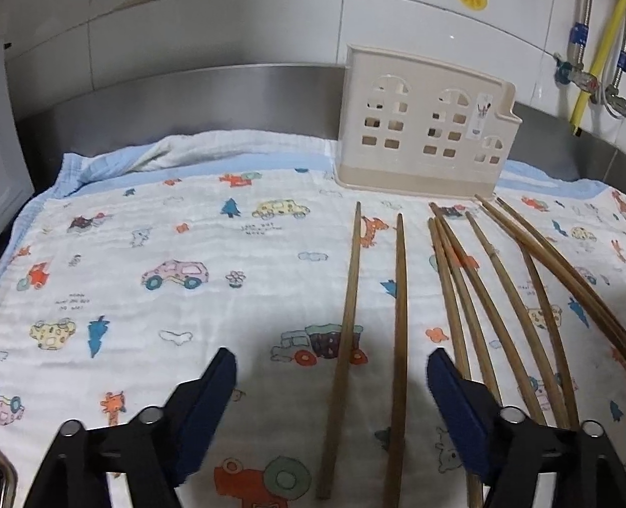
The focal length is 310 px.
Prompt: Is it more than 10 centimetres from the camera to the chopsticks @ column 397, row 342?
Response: yes

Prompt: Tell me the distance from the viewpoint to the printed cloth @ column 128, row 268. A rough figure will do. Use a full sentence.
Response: The picture puts the printed cloth @ column 128, row 268 at a depth of 21 centimetres.

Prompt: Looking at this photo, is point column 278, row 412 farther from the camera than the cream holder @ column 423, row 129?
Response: no

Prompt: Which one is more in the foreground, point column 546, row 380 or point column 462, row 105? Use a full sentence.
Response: Of point column 546, row 380 and point column 462, row 105, the camera is closer to point column 546, row 380.

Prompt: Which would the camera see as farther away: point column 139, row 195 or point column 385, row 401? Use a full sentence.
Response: Between point column 139, row 195 and point column 385, row 401, the more distant from the lens is point column 139, row 195.

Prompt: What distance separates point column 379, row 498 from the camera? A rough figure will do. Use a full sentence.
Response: The camera is separated from point column 379, row 498 by 11 centimetres.

